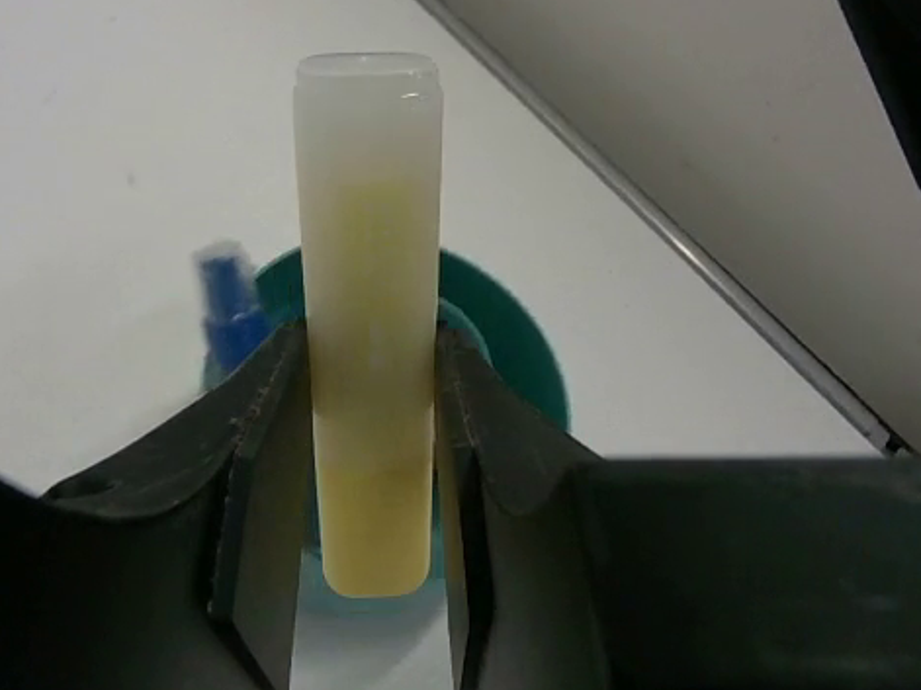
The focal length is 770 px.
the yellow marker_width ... 2.2 cm
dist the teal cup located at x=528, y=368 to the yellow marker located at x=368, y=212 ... 23.3 cm
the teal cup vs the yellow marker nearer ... the yellow marker
